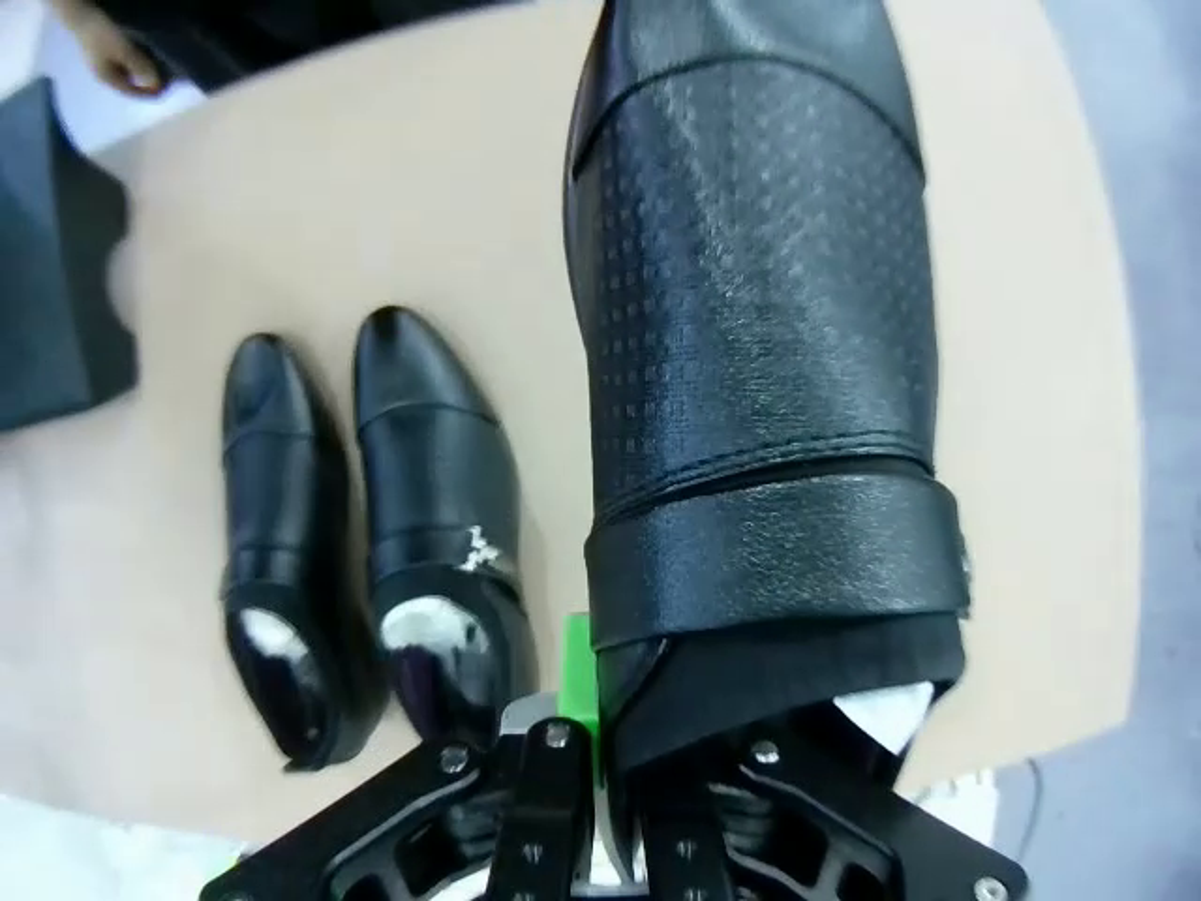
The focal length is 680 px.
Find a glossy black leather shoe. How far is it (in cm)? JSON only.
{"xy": [453, 629], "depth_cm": 34.4}
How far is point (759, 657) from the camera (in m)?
0.091
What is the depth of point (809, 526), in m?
0.091
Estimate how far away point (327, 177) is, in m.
0.411
